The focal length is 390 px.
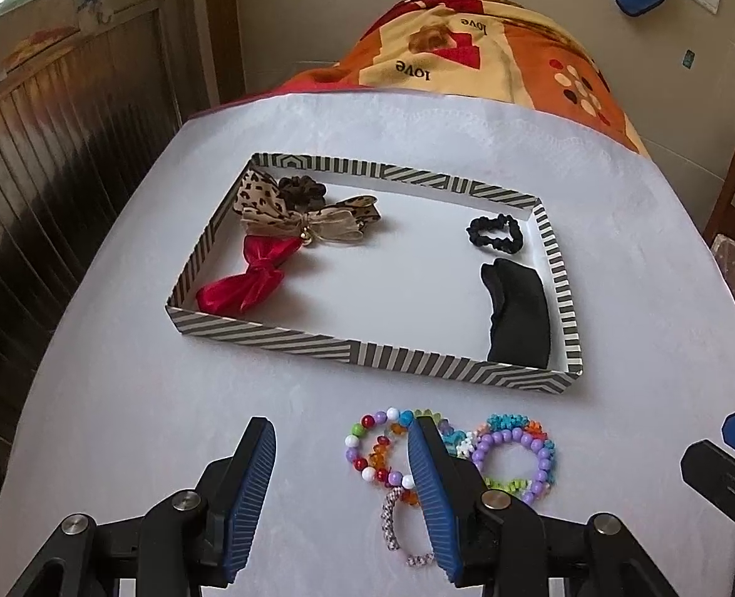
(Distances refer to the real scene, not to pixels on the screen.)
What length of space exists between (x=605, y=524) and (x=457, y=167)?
443 mm

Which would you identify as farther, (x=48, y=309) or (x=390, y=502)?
(x=48, y=309)

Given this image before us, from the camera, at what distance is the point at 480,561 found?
0.197 feet

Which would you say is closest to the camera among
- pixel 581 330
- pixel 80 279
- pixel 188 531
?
pixel 188 531

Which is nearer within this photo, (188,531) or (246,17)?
(188,531)

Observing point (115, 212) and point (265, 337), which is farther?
point (115, 212)

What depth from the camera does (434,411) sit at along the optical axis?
275mm

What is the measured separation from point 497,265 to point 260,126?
347mm

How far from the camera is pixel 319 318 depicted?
12.42 inches

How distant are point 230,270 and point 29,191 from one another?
288mm

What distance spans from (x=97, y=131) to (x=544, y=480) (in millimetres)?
660

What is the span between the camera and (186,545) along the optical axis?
0.191ft

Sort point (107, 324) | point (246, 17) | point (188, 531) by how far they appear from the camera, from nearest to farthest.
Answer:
1. point (188, 531)
2. point (107, 324)
3. point (246, 17)

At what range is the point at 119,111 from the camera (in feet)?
1.474

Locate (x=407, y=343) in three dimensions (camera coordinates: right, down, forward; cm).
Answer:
(3.3, 3.6, 30.9)

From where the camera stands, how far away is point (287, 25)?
0.668m

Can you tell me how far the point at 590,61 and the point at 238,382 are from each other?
0.860 meters

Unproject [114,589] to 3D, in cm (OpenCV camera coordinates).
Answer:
(-5.5, 6.3, 5.2)

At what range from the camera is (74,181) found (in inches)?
15.29

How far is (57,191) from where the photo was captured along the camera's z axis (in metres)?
0.360

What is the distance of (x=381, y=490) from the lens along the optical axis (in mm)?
235

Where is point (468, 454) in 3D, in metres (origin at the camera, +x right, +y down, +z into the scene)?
(0.071, 0.105, 0.242)

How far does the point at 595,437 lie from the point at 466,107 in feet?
1.427
